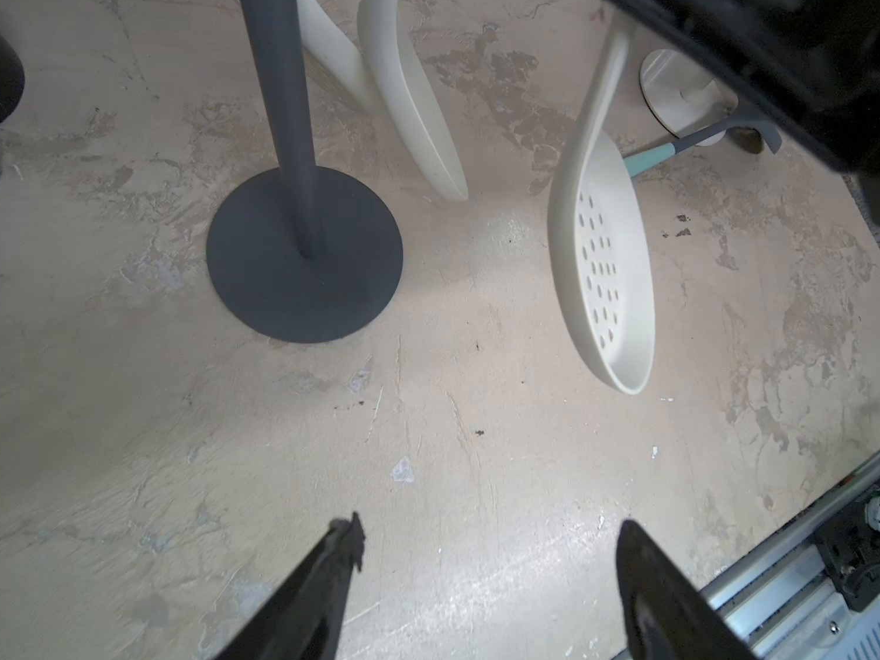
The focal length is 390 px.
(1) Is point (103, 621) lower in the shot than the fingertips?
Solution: yes
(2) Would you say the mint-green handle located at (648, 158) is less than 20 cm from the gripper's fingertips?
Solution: no
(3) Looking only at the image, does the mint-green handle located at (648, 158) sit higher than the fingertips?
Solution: yes
